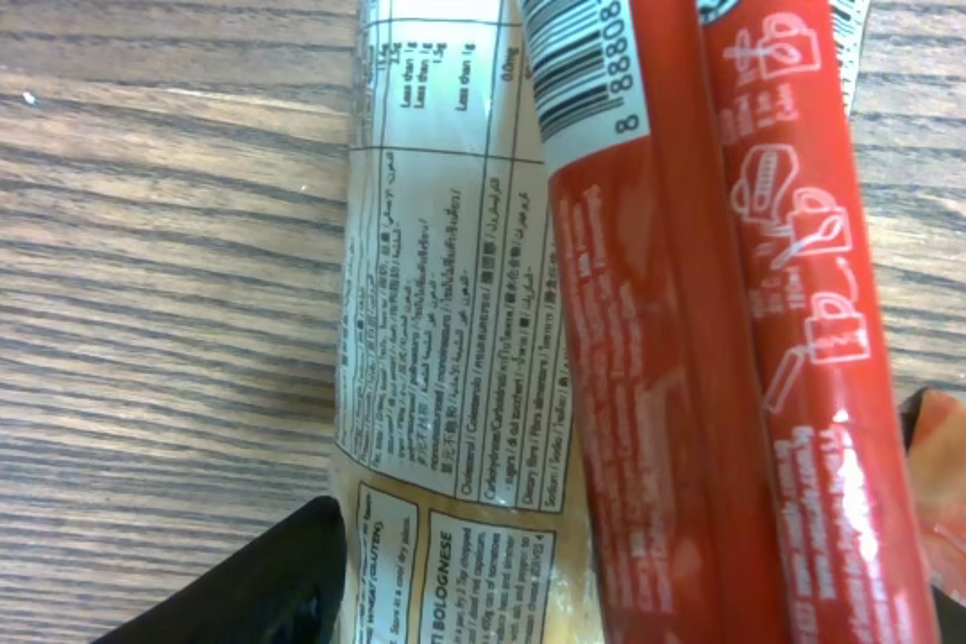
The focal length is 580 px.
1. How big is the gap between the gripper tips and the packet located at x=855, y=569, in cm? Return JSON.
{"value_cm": 5.4}
